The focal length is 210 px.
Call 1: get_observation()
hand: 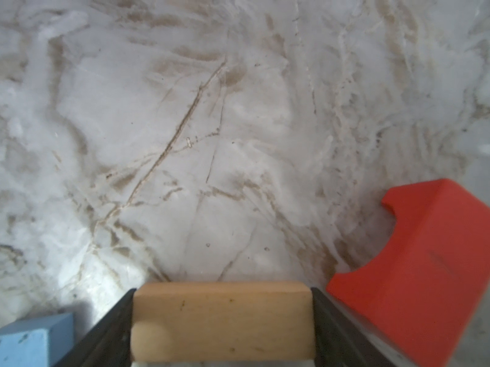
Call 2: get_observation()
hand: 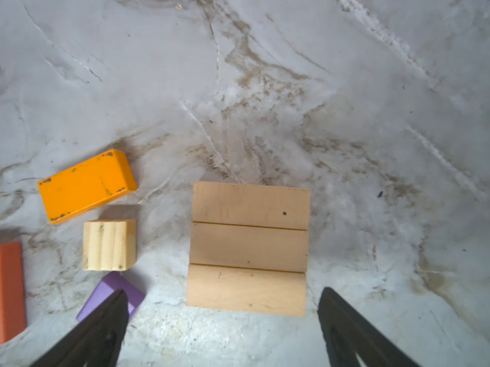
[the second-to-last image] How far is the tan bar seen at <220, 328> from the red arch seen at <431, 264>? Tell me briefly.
~8.2 cm

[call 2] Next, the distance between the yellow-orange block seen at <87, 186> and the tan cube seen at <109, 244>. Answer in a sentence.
I'd say 4.0 cm.

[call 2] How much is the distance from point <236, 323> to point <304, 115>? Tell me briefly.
~14.5 cm

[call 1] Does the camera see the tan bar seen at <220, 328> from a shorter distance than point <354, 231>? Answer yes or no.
Yes

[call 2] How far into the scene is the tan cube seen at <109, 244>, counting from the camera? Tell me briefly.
Looks like 12.6 cm.

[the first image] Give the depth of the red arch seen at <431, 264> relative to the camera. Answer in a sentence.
The camera is 8.3 cm from the red arch seen at <431, 264>.

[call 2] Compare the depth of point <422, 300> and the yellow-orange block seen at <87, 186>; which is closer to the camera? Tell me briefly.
Looks like the yellow-orange block seen at <87, 186>.

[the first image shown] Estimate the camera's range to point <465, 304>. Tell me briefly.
Roughly 8.1 cm.

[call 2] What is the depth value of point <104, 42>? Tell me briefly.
14.4 cm or so.

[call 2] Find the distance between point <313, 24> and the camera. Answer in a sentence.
I'd estimate 15.4 cm.

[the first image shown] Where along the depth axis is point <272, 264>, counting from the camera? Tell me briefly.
Maybe 10.5 cm.

